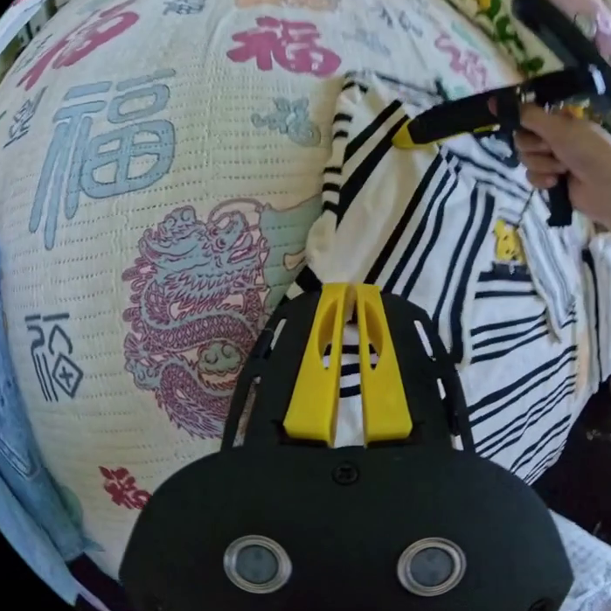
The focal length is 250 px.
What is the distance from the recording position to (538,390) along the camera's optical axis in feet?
0.757

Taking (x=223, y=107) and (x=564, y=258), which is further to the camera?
(x=564, y=258)

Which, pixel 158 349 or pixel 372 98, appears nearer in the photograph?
pixel 158 349

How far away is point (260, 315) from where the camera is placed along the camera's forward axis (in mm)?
159

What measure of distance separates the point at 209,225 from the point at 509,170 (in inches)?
14.93

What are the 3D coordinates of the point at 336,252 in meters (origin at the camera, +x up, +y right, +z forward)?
(0.038, 0.021, 0.170)

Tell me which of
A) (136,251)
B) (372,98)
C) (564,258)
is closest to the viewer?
(136,251)

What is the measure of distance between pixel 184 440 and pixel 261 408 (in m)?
0.120

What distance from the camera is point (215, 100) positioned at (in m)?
0.151

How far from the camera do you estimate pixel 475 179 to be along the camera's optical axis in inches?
8.17

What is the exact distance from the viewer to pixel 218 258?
15.3cm

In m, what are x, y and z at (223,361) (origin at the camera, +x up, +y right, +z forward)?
(-0.036, -0.053, 0.153)

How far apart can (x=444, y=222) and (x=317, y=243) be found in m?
0.130

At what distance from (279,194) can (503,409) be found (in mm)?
321

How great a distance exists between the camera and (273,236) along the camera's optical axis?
6.37 inches

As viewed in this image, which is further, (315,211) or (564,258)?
(564,258)

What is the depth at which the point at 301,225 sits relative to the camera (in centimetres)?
16.6

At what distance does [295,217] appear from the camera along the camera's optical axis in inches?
6.51

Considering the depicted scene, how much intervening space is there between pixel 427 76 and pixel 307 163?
0.803ft

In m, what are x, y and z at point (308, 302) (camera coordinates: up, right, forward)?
(0.002, 0.001, 0.109)

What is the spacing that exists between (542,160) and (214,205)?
0.246 meters

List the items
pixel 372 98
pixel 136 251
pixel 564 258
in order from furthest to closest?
pixel 564 258, pixel 372 98, pixel 136 251

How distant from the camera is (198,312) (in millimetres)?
150
